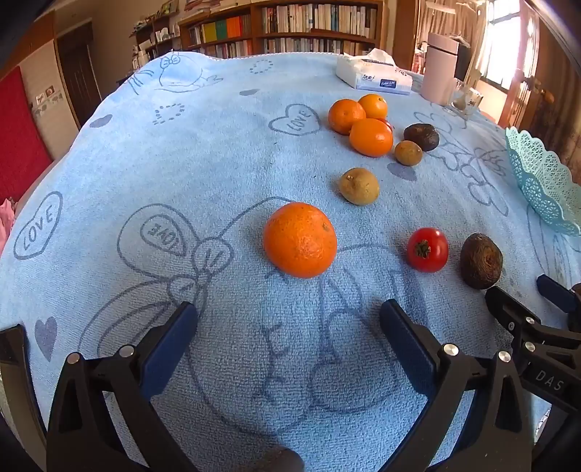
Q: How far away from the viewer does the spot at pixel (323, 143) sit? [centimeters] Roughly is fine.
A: 20
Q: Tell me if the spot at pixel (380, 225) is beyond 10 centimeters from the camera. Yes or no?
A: yes
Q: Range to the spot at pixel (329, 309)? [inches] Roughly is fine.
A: 4
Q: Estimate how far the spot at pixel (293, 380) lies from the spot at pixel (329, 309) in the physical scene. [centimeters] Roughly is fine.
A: 4
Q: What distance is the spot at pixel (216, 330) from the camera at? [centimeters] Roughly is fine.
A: 10
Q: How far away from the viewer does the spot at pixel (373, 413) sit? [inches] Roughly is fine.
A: 3
